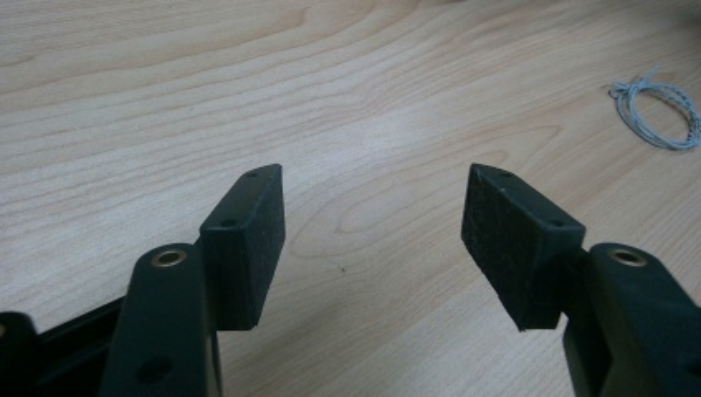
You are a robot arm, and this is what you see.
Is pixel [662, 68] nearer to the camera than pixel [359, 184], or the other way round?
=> pixel [359, 184]
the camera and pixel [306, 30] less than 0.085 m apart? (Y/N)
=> N
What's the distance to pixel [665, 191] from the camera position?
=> 0.205 m
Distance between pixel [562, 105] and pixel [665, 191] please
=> 0.075 m
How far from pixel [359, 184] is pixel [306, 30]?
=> 0.101 m
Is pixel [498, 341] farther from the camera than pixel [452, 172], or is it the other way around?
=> pixel [452, 172]
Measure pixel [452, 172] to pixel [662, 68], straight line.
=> 0.226 m
